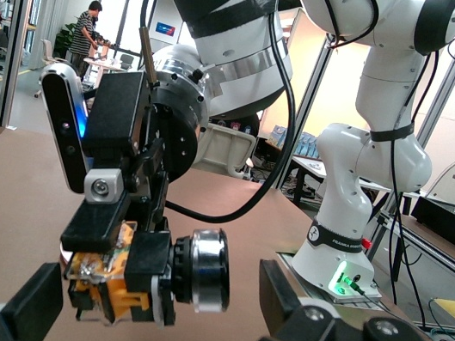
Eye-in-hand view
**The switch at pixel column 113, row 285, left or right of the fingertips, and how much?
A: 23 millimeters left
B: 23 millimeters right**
A: 23 millimeters left

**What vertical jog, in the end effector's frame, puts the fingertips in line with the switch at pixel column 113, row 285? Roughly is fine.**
6 millimeters down

